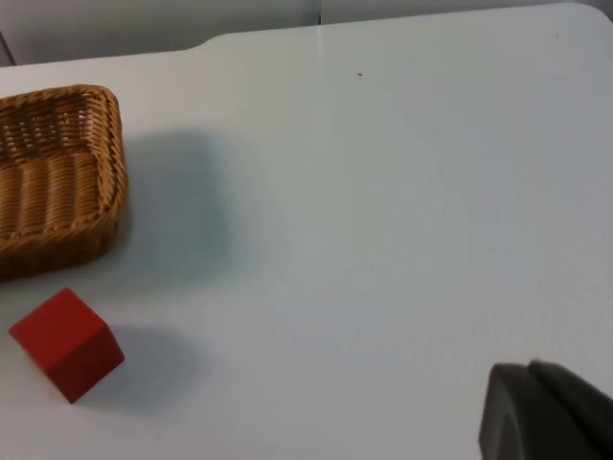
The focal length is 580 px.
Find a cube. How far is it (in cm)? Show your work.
Location: (64, 342)
Opposite edges: (39, 306), (101, 379)
Span in the image = √((101 − 39)² + (379 − 306)²) = 96 px
Physical span ≈ 6.8 cm
Distance from the camera = focal length × physical span / span in the image = 580 × 6.8 / 96 = 41.1 cm
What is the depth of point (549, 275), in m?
0.474
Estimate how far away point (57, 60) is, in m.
0.787
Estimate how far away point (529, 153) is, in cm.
57.1
